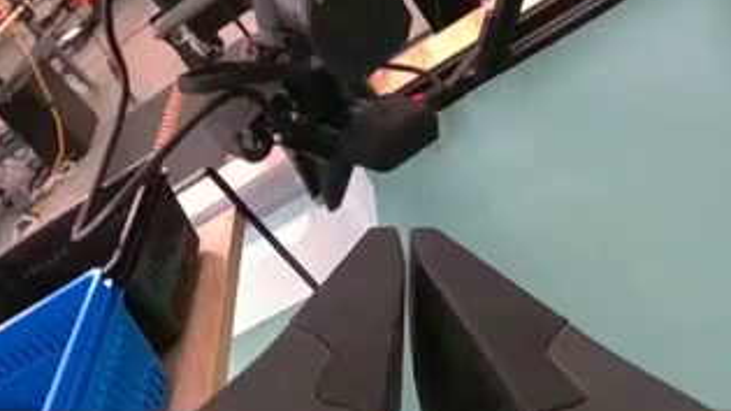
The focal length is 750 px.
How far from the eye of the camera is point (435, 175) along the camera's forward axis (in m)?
0.661

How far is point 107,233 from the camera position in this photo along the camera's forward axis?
0.487 meters

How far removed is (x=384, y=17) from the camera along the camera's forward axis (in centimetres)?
41.6

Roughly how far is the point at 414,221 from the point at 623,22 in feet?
0.846

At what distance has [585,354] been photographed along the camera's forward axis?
70 millimetres

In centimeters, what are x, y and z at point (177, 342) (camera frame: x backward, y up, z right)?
(-41.3, -7.3, -10.2)

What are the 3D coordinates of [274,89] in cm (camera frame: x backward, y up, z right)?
(-47.5, 7.5, -5.8)

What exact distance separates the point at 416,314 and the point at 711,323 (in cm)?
37.3

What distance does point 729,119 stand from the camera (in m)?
0.510

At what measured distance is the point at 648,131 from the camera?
1.787 feet

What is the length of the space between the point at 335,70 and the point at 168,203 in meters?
0.125

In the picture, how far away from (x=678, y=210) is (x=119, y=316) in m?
0.341

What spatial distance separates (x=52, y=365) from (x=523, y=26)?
1.676 feet

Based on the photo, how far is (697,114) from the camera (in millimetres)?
528

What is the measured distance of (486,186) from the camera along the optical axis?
2.000 ft

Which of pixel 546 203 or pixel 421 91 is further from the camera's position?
pixel 421 91

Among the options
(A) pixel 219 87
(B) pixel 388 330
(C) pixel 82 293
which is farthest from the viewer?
(A) pixel 219 87

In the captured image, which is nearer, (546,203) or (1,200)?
(546,203)

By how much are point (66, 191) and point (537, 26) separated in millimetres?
3889

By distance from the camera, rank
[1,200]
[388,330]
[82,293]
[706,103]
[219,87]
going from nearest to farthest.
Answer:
[388,330], [82,293], [219,87], [706,103], [1,200]

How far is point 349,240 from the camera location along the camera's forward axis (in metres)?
0.653

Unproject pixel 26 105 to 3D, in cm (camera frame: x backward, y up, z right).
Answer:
(-439.3, 60.1, -203.8)

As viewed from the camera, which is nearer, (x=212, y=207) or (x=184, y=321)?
(x=184, y=321)
